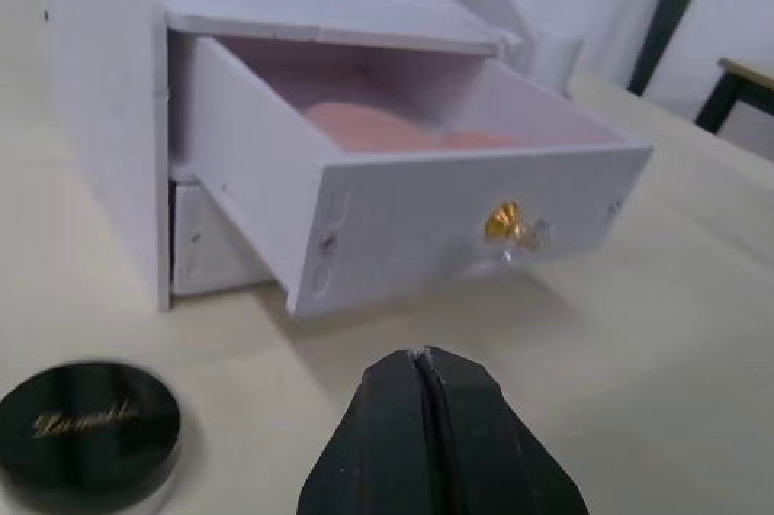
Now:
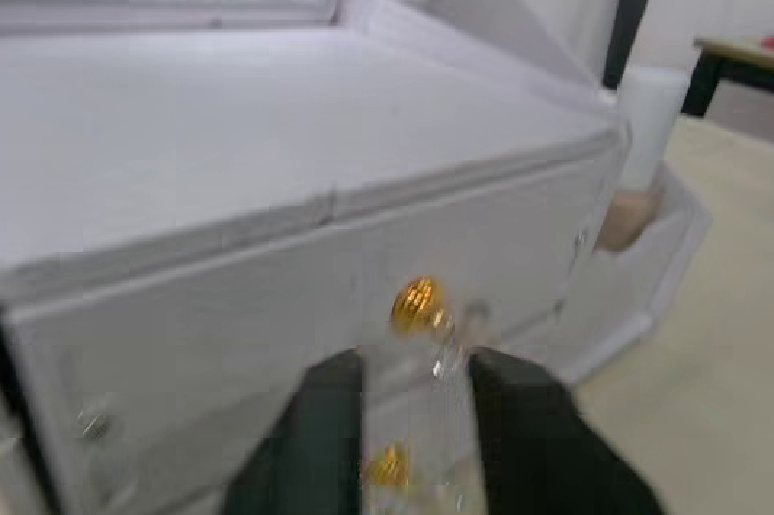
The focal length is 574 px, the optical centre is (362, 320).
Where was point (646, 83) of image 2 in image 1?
[552, 49]
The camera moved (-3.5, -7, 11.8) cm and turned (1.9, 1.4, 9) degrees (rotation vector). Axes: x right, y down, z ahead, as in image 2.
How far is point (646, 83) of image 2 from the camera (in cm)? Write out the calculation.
Same point in image 1: (552, 49)
Lens distortion: small
With the camera's turn undone = (552, 49) rotated by (-1.9, -1.4, -9) degrees = (492, 49)
Shift in x = 492 - 646 = -154 px
Pixels from centre = 492 - 362 = 130 px
Depth = (focal length * move right - pixels from centre * move ahead) / shift = (574 * (-3.5) - 130 * 11.8) / (-154) = (-2009 - 1534) / (-154) = -3543 / (-154) = 23.0 cm
